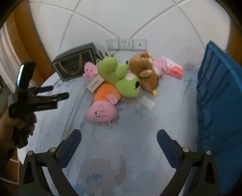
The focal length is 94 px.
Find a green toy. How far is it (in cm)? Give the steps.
Pixel: (121, 78)
Edge pixels: (102, 59), (139, 92)
Apparent size = √((139 − 102)² + (92 − 59)²) = 50 px
True size ≈ 18.7 cm
Depth = focal length × true size ÷ apparent size = 94 × 18.7 ÷ 50 = 35.2 cm
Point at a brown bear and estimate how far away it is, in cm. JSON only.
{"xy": [146, 71], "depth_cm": 31.3}
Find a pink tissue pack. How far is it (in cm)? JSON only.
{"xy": [174, 69], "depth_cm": 44.8}
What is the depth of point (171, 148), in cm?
7.2
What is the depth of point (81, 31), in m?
0.453
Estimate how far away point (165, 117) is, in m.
0.345
